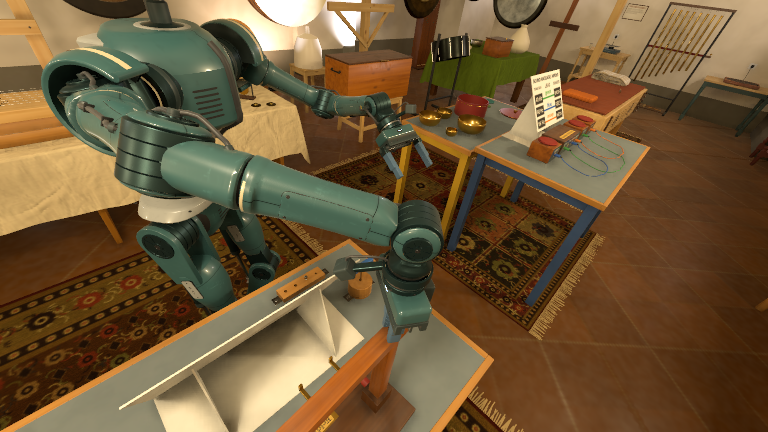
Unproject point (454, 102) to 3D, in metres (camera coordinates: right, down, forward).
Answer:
(1.126, -1.813, 4.908)

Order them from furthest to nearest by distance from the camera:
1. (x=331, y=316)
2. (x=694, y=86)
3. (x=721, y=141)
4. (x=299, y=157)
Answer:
(x=694, y=86), (x=721, y=141), (x=299, y=157), (x=331, y=316)

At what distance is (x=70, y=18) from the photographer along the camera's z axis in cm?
315.7

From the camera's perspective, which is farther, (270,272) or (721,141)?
(721,141)

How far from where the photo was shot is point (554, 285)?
2045 mm

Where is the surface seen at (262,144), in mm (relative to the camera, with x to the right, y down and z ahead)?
(-882, -519, 2230)

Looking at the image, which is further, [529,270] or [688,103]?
[688,103]

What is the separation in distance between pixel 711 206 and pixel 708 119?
399.6 centimetres

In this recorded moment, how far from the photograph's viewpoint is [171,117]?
334 mm

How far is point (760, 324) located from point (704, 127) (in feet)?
16.837

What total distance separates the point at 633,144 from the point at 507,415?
185.9cm

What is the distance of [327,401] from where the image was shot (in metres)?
0.421

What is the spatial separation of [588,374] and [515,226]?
1.175 metres

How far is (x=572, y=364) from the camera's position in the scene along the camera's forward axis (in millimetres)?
1624

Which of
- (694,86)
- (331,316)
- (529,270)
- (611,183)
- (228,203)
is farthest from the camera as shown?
(694,86)

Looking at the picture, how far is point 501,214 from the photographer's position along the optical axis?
261.8cm

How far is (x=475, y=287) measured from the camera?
1957 millimetres

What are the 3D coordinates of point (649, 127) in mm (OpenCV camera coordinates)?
(4325, -1442, 5006)

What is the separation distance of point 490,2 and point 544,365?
806.5 centimetres

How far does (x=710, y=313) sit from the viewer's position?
2010 millimetres

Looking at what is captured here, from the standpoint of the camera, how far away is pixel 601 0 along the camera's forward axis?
6.062m

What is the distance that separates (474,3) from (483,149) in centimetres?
671.5

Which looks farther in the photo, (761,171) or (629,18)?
(629,18)
